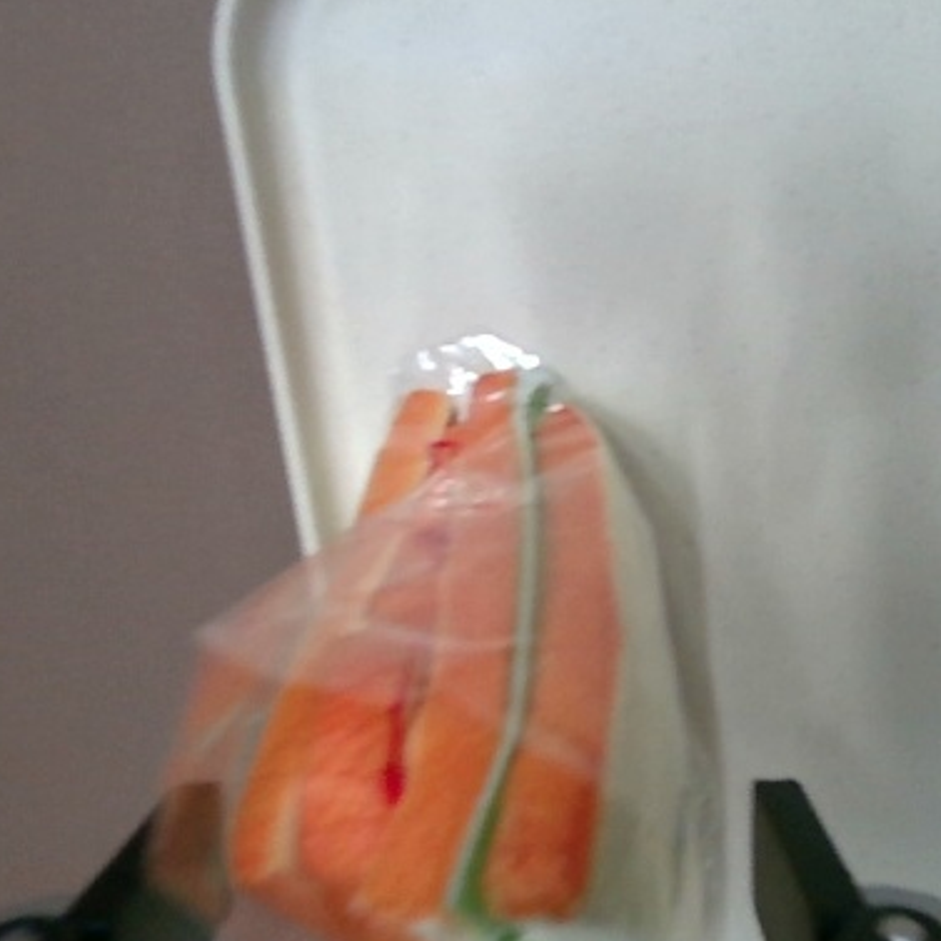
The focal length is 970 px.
What is the two-direction offset between the gripper axis and the sandwich located at (472, 715)? [cm]
=> 0.1 cm left / 2.6 cm up
